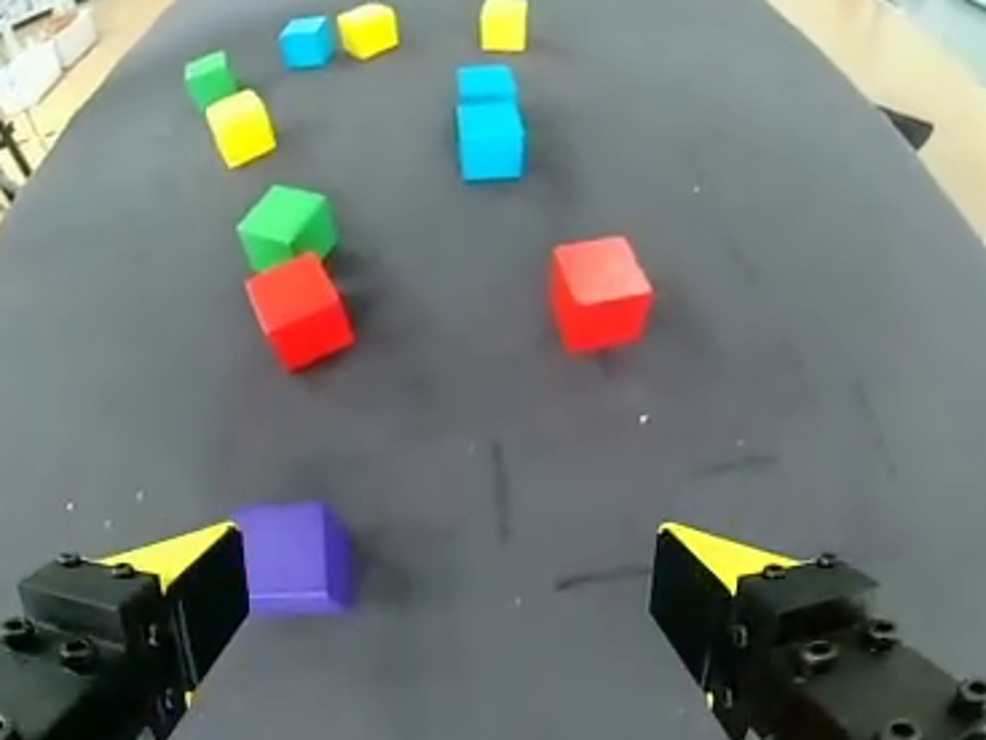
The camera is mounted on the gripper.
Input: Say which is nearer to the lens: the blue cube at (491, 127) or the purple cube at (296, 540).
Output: The purple cube.
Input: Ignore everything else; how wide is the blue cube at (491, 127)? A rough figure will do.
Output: 3 cm.
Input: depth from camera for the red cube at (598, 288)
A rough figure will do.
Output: 20 cm.
